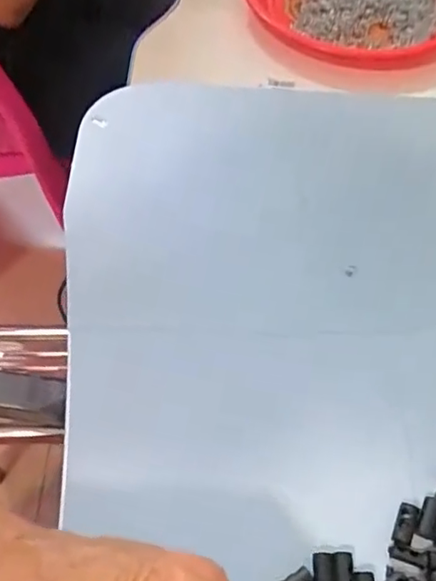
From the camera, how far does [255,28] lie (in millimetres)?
608

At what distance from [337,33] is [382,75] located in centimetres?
6.5

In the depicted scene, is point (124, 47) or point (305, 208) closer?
point (305, 208)

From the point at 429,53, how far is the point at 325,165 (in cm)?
21.6

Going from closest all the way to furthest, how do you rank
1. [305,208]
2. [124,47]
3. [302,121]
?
[302,121] → [305,208] → [124,47]

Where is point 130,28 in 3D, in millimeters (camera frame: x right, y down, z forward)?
(-123, -370, 814)

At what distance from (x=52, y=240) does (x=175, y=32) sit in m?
0.65

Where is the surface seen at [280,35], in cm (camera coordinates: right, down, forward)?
(6.4, -25.5, 57.3)

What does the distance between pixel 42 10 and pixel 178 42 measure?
11.57 inches

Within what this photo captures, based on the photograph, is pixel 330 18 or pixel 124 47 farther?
pixel 124 47

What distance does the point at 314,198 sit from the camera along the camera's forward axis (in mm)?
449

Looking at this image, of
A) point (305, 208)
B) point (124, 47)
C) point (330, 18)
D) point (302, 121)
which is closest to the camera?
point (302, 121)

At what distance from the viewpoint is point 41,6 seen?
0.89 meters

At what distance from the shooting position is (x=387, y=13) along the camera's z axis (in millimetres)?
577

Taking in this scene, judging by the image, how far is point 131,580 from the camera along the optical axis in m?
0.17

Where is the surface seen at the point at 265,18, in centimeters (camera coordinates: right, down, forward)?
(5.0, -28.0, 59.0)

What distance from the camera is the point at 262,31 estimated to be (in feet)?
1.97

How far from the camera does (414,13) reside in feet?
1.91

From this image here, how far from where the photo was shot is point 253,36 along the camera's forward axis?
61.8cm

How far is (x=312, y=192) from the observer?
44.5 centimetres

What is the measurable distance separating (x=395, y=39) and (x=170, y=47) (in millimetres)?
302

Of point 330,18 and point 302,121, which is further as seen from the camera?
point 330,18

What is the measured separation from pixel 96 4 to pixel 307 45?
1.416ft
